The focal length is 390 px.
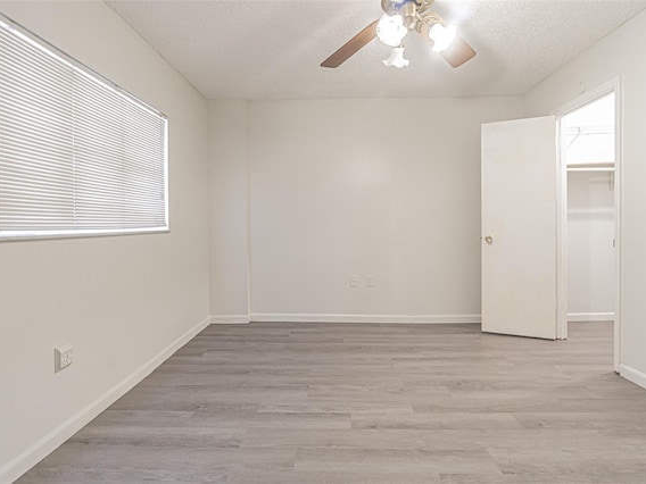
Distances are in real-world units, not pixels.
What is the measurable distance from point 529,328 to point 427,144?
2.15m

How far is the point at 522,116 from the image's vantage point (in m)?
4.15

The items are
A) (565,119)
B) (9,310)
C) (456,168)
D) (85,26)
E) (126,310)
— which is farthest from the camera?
(456,168)

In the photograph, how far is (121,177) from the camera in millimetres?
2647

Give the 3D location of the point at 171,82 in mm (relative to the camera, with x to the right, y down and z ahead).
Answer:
(-1303, -1375, 3384)

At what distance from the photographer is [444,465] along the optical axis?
1704mm

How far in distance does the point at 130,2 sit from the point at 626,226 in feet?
11.7

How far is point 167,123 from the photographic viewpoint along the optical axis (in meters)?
3.33

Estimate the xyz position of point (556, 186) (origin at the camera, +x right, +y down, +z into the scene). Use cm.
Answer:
(216, -51, 353)

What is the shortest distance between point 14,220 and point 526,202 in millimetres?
3800

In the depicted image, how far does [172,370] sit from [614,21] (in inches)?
157

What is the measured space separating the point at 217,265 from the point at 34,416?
8.52ft

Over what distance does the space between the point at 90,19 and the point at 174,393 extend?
7.47 ft

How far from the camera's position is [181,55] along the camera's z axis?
3159 millimetres

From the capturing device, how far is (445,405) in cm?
228

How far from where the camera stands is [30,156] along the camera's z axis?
1807mm

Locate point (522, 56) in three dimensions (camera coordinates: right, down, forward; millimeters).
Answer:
(1650, -1536, 3161)

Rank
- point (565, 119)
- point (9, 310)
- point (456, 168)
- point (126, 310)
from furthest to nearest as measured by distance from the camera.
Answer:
point (456, 168), point (565, 119), point (126, 310), point (9, 310)

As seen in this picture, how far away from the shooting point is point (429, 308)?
428 cm

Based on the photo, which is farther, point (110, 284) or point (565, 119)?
point (565, 119)

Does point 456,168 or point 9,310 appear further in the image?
point 456,168

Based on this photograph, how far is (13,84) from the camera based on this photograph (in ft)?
5.62
